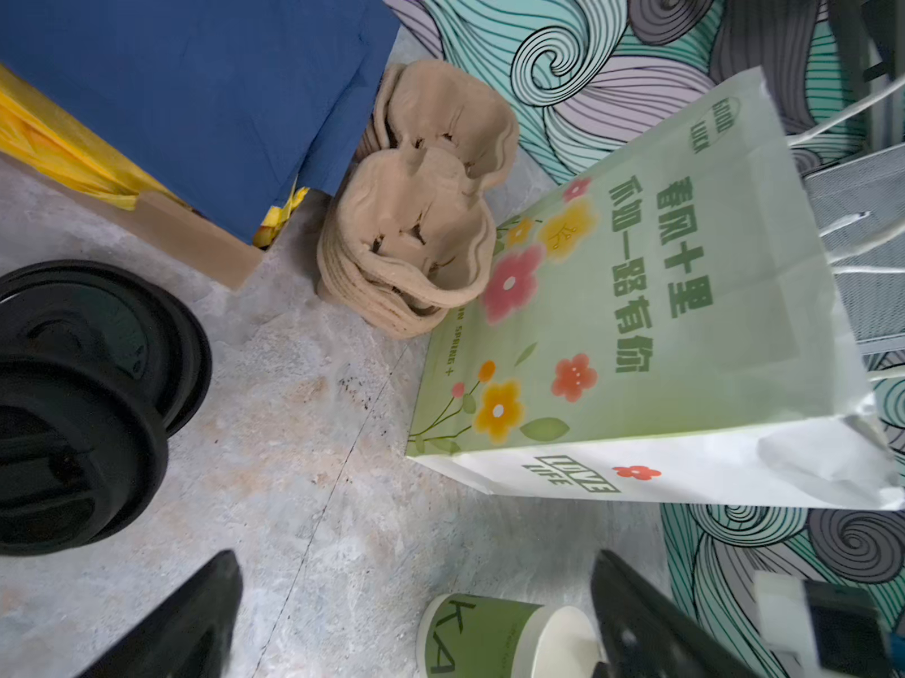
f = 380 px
Horizontally speaking, is the black lid at <26, 448> right of the tool tip?
A. Yes
B. No
B
side-to-side offset of the green cup from fingertips
A. left 4 cm
B. right 4 cm
B
To point directly at the green cup, which way does the arm need to shift in the wrist camera view, upward or downward?
A. down
B. up
A
After a 2 cm push forward along its pointing axis, is the end effector still shy of the black lid at <26, 448>?
A. Yes
B. No
A
How far ahead along the tool axis is the green cup from the TCP?
A. 3 cm
B. 6 cm
C. 8 cm
D. 4 cm
C
